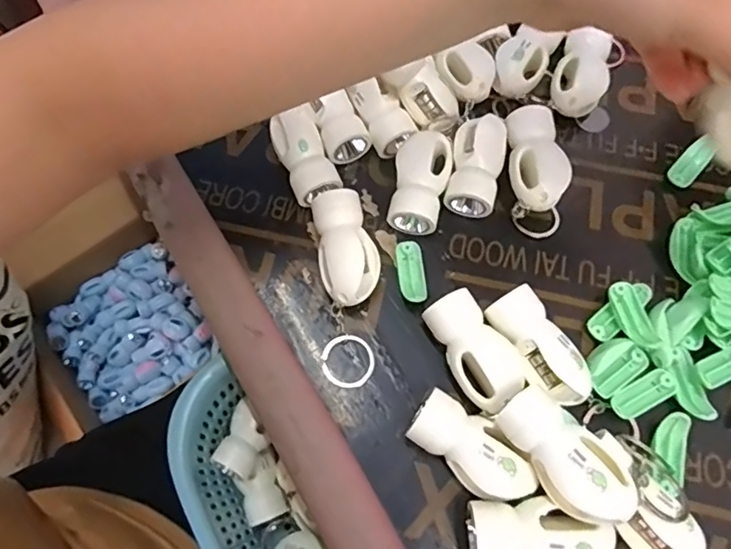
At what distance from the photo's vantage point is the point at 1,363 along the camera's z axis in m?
0.708

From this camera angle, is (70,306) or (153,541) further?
(70,306)

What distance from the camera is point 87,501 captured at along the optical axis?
368 mm

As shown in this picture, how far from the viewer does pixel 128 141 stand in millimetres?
238

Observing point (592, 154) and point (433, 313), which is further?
point (592, 154)

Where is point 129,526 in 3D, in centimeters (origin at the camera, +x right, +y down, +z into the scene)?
(-15.3, 16.3, 35.8)

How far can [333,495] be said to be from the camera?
28.3 cm

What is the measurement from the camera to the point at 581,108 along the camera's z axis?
362 millimetres

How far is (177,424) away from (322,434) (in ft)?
0.425

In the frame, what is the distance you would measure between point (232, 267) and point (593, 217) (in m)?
0.230

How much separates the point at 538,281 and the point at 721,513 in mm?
148

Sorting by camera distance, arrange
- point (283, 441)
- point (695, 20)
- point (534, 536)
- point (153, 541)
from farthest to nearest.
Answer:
1. point (153, 541)
2. point (283, 441)
3. point (534, 536)
4. point (695, 20)

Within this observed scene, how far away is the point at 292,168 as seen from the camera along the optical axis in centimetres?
33.3

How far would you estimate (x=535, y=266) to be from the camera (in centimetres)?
34.1

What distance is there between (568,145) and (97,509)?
39.9 centimetres

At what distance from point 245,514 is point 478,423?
0.706ft

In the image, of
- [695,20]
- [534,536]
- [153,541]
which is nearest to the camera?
[695,20]

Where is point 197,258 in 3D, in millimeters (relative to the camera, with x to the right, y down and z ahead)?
(-103, -10, 330)

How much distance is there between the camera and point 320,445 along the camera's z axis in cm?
29.1

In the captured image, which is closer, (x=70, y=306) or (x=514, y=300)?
(x=514, y=300)

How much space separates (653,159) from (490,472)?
0.238 metres

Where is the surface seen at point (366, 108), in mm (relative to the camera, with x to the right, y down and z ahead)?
(1, -109, 354)

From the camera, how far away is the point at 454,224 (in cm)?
34.9
